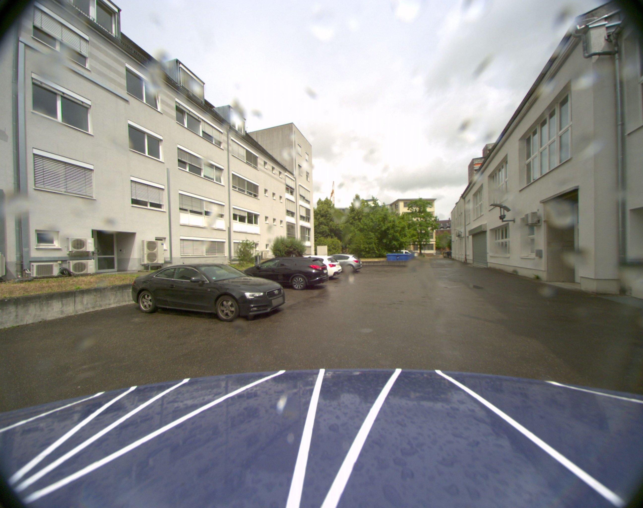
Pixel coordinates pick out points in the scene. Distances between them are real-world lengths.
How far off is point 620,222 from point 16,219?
20323mm

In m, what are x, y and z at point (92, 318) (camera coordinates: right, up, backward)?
(-6.47, -1.73, -6.34)

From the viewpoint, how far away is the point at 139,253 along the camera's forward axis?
12.7 metres

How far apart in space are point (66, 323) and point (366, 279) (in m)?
12.1

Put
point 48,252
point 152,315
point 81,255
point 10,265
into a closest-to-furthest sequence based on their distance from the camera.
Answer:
point 152,315, point 10,265, point 48,252, point 81,255

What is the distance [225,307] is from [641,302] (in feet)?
36.3

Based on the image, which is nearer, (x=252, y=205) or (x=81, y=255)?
(x=81, y=255)

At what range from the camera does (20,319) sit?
5.20 m

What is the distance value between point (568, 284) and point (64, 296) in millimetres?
17544

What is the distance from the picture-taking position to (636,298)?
6.30 metres

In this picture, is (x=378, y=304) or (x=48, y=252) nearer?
(x=378, y=304)

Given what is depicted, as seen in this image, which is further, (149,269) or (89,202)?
(149,269)

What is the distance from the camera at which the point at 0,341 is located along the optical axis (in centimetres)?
469

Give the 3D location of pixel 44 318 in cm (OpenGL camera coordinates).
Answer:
(-686, -153, -557)

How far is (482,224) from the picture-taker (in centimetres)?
2079

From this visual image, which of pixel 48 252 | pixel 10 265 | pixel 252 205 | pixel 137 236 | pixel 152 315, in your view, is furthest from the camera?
pixel 252 205

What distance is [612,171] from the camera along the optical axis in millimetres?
6700

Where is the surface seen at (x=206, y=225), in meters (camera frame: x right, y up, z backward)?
(-8.95, 2.39, -17.33)

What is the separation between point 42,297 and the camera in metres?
6.06

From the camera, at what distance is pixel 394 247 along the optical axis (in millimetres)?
32486

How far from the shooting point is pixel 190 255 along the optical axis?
15.8 m

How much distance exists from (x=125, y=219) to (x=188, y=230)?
12.1 ft

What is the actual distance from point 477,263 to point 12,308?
29.1 metres
